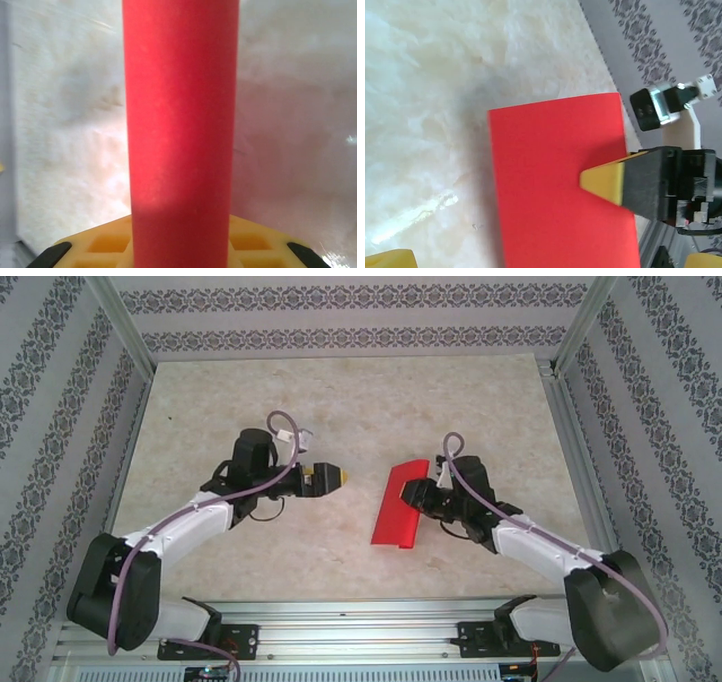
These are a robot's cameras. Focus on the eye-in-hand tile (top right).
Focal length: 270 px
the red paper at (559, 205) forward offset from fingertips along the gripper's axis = 12 centimeters
